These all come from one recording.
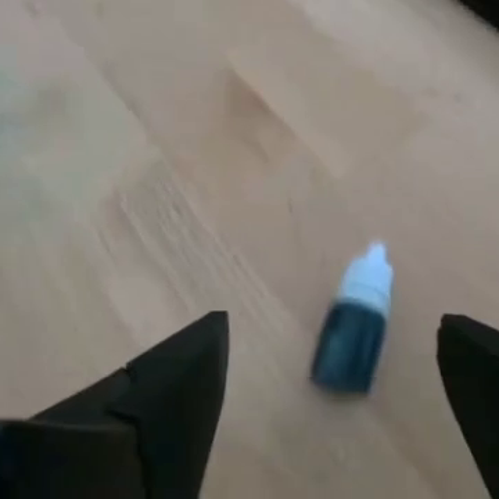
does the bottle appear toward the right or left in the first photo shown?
Right.

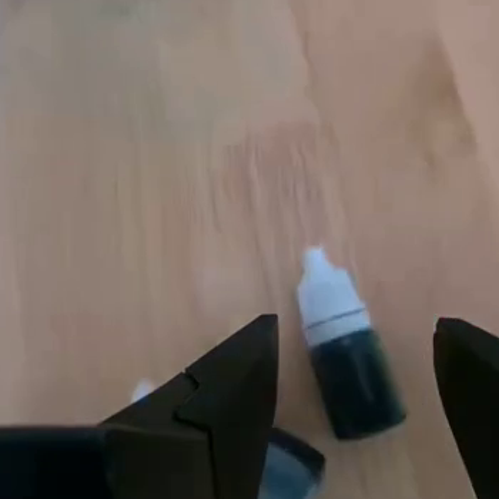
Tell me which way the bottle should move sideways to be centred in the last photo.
Left.

